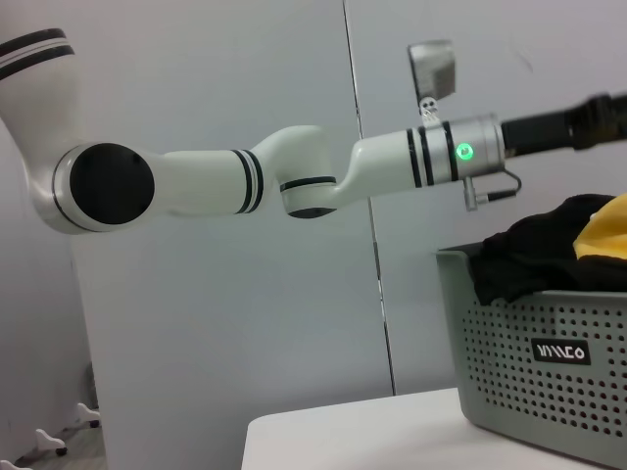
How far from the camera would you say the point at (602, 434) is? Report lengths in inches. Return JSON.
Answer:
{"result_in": 20.7}
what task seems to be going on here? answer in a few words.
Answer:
robot handling cloth in a basket
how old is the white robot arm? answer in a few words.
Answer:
can't tell from the photo
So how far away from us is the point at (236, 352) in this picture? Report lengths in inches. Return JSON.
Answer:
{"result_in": 33.2}
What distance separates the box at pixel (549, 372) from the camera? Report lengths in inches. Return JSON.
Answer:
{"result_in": 22.1}
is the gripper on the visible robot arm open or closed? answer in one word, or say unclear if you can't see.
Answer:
unclear
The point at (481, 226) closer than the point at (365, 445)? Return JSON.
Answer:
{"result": false}
